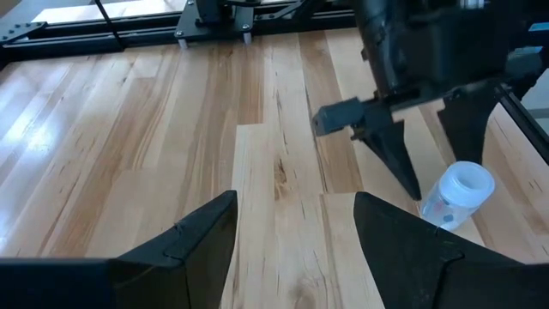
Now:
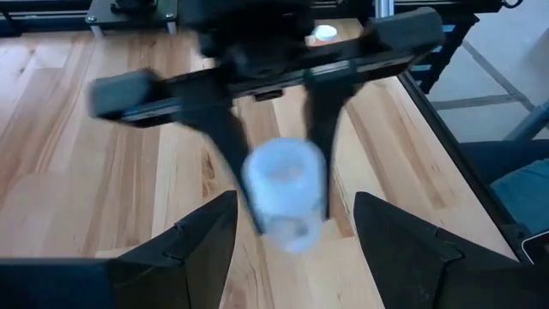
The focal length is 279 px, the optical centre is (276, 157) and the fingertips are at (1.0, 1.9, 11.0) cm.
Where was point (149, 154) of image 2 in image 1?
[226, 157]
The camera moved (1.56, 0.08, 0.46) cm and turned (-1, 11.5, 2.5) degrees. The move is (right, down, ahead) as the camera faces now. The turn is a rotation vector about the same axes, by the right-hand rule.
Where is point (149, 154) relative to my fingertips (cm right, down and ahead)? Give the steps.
In image 1: (226, 157)
Lens distortion: small
Without the rotation = (226, 157) rotated by (1, -11.5, -2.5) degrees = (165, 156)
Disparity in x = 165 - 149 = 16 px
Pixels from centre = 165 - 276 = -111 px
Depth = (focal length × move right - pixels from centre × move ahead) / disparity = (279 × 1.56 - (-111) × 0.46) / 16 = (435.24 - (-51.06)) / 16 = 486.3 / 16 = 30.4 cm
Right of the camera = (x - centre x) × depth / focal length = (149 - 276) × 30.4 / 279 = -13.8 cm
Down from the camera = (y - centre y) × depth / focal length = (154 - 157) × 30.4 / 279 = -0.3 cm
From the fingertips = (right, down, depth) - fingertips = (-13.8, -0.3, 30.4) - (1.0, 1.9, 11.0) = (-14.8, -2.2, 19.4) cm
Is that point where the fingertips would close? no
